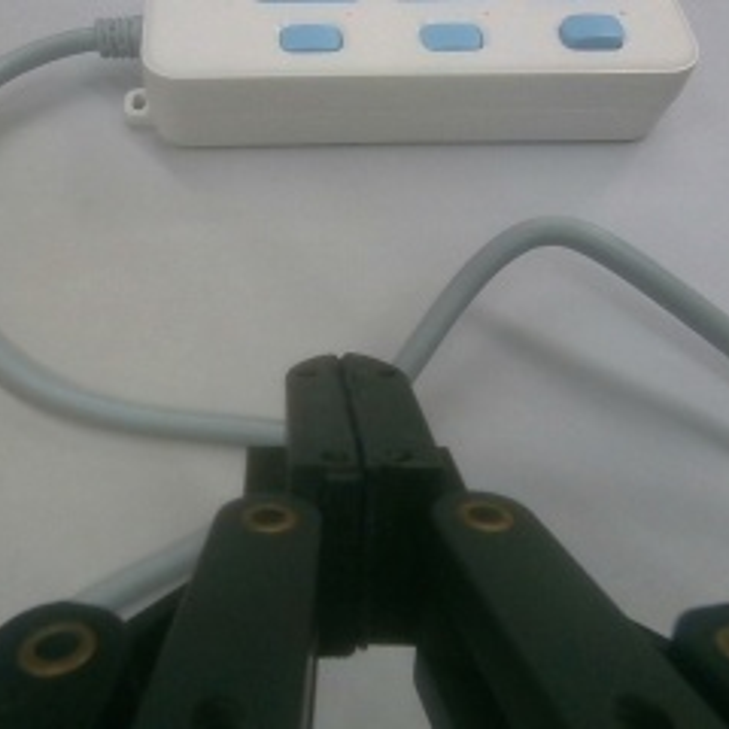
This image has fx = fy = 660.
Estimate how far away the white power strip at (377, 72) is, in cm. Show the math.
Actual size ≈ 15.7 cm
Edge pixels: (147, 72), (687, 72)
Apparent size = 687 - 147 = 540 px
Distance = focal length * actual size / apparent size = 660 * 15.7 / 540 = 19.2 cm
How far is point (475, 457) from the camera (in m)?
0.17
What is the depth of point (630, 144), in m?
0.22
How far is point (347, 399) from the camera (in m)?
0.10
